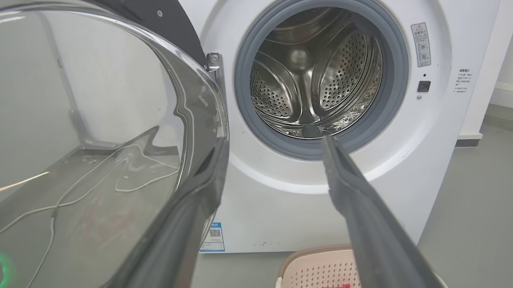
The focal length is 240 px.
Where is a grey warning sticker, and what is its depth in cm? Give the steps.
Position in the image: (420, 30)
Endpoints: (418, 23), (425, 65)
Size in the image = sqrt((425 - 418)^2 + (65 - 23)^2) = 43 px
Physical size: about 8.1 cm
Depth = focal length * physical size / size in the image = 240 * 8.1 / 43 = 45.2 cm
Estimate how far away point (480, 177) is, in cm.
98.2
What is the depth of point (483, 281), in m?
0.587
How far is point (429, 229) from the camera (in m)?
0.748
